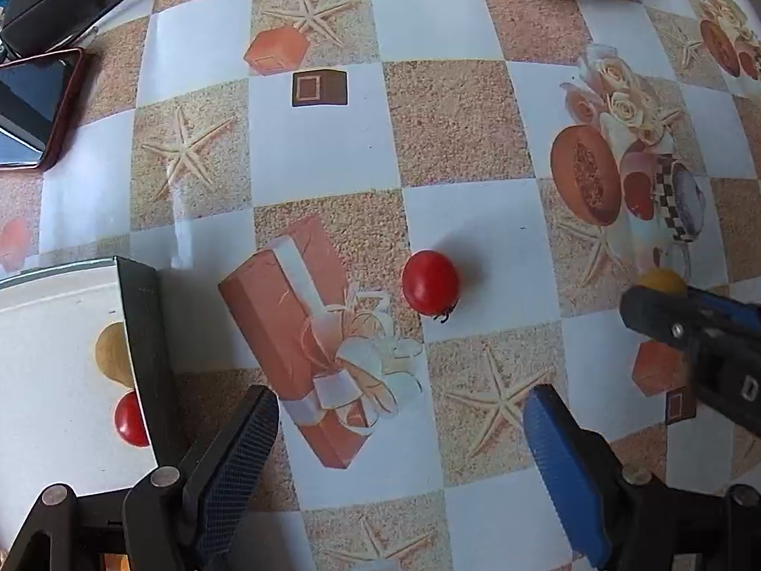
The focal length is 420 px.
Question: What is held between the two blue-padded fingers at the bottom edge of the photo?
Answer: Nothing

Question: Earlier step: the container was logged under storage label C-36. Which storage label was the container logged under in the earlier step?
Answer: C-36

Question: the tomato located at column 430, row 282, width
Measure in millimetres.
Answer: ~23 mm

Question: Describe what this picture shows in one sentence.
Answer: A black gripper with blue pads reaches over a checked tablecloth printed with starfish and gifts, where a small red tomato lies near a white container and a phone sits at the top left.

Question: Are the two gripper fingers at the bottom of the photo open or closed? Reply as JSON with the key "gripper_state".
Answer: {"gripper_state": "open"}

